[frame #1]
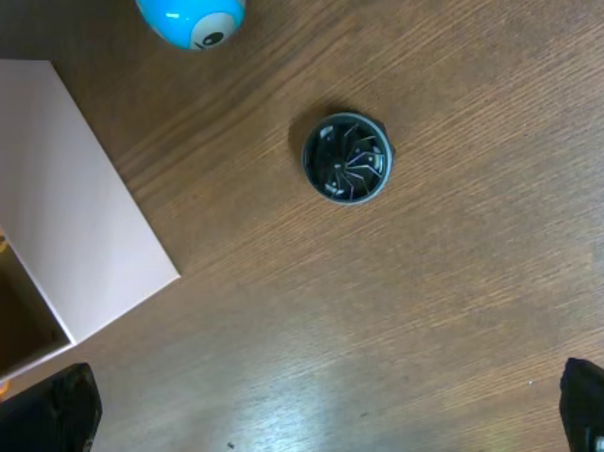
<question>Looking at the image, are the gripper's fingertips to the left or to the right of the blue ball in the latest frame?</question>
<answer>right</answer>
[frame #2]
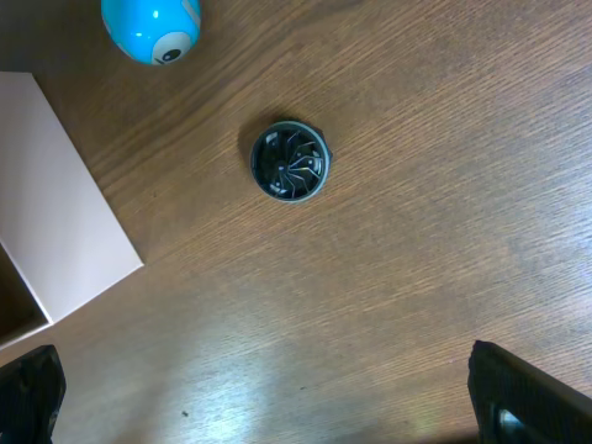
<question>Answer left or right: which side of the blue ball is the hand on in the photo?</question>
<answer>right</answer>
